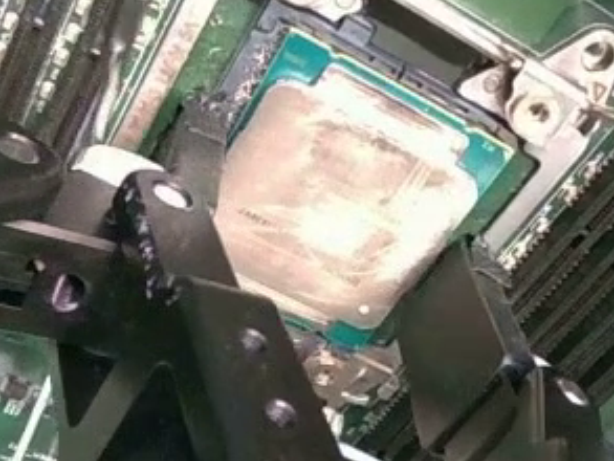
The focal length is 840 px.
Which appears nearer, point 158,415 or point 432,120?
point 158,415

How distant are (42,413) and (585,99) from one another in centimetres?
13.6

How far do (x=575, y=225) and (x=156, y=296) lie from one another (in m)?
0.095

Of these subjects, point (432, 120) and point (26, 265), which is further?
point (432, 120)

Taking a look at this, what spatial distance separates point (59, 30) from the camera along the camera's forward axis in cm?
14.1

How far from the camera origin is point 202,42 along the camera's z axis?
0.468 ft

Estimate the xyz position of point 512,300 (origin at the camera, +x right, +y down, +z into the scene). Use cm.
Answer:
(4.2, 1.4, 17.2)

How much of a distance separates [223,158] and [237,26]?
25mm

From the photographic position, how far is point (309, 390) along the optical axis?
8.4cm

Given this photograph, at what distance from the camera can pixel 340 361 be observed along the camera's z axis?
0.174 m

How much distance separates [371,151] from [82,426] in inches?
2.68

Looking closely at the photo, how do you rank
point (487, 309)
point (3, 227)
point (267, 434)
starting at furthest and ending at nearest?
point (487, 309) → point (3, 227) → point (267, 434)

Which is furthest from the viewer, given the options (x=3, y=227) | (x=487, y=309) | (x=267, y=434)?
(x=487, y=309)

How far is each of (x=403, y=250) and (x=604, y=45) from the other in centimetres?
4.9

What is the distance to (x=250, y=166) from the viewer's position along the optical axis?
0.468 ft

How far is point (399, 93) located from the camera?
143 mm

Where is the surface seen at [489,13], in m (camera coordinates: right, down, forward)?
(0.030, -0.036, 0.141)

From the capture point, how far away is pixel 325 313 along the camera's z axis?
16.1 cm

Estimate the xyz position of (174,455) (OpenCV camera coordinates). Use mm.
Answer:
(-12, 21, 75)

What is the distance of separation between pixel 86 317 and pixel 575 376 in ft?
0.389

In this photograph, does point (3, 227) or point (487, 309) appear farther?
point (487, 309)

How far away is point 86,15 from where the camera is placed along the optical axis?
140mm

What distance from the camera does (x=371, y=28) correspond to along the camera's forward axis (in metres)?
0.141
